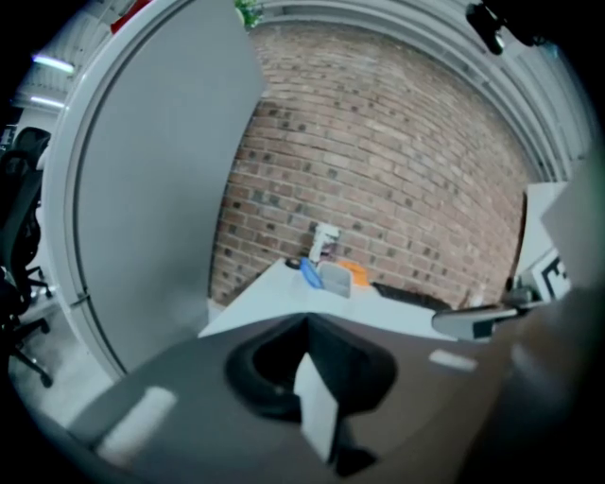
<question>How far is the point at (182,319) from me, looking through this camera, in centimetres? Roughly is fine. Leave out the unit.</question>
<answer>44</answer>
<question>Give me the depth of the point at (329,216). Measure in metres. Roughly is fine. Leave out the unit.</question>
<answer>0.57</answer>
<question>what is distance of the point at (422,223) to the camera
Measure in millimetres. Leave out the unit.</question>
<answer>533</answer>
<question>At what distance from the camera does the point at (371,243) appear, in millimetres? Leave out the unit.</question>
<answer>567</answer>
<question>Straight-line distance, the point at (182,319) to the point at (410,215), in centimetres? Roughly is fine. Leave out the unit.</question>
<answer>107</answer>
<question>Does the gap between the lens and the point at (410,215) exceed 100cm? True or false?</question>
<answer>False.</answer>
